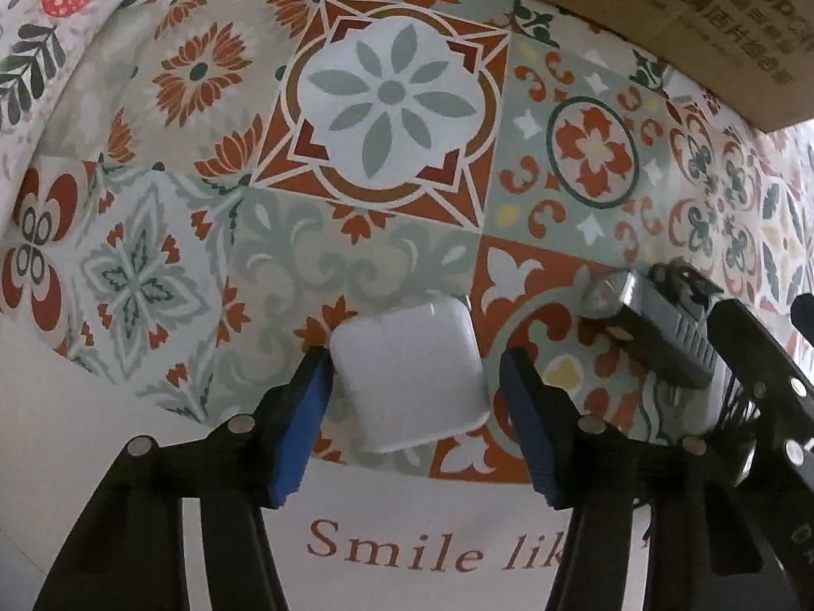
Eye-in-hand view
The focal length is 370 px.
To place the black flashlight at the white square charger block @ (413, 375), which direction across the image would it travel, left or right?
Left.

Is the white square charger block @ (413, 375) thinner than 7 cm across? Answer yes or no.
Yes.

